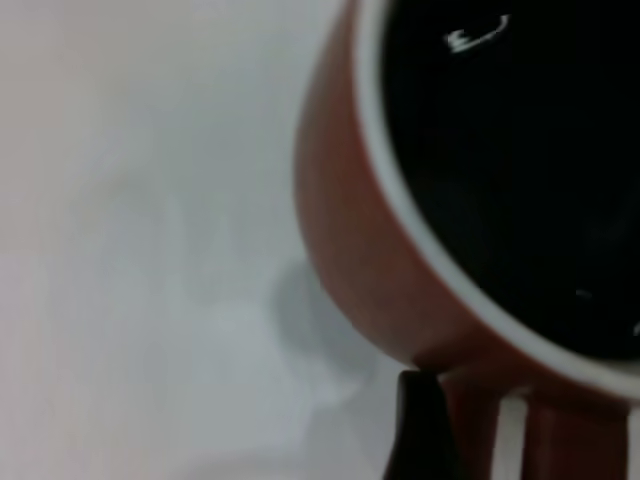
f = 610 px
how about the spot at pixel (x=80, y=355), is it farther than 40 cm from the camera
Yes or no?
No.
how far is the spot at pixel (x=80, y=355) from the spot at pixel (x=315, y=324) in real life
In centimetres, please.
6.4
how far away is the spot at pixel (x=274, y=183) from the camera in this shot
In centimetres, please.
17.3
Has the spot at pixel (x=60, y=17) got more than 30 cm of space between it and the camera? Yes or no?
No.
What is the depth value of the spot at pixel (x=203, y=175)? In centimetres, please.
17.2
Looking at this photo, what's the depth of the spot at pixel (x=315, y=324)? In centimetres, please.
17.1
